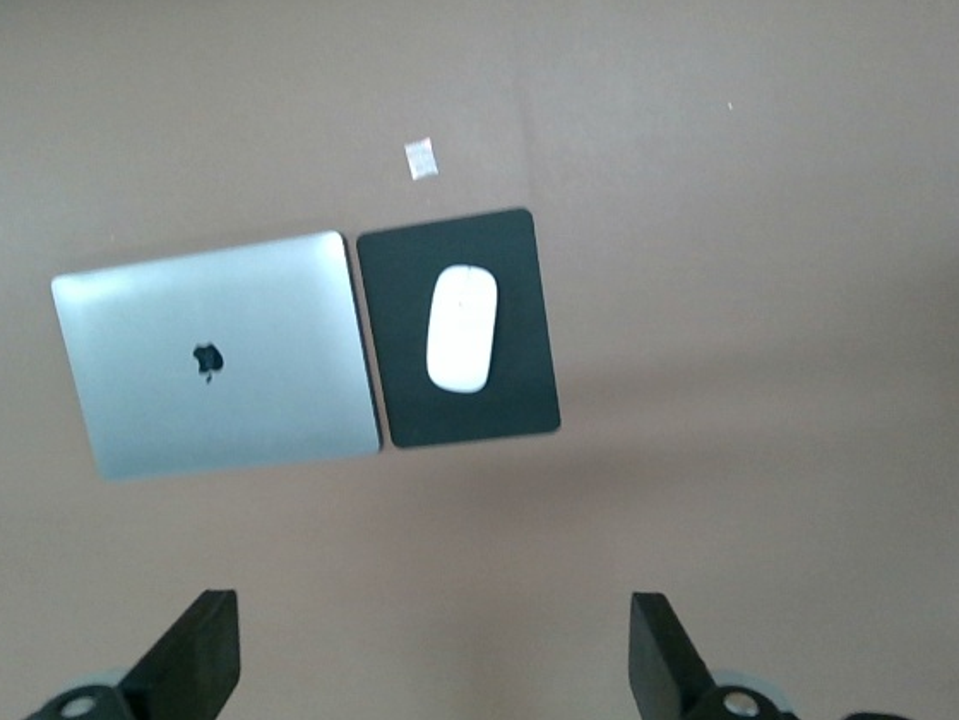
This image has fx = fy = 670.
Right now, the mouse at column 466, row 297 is 448 millimeters from the gripper tips.
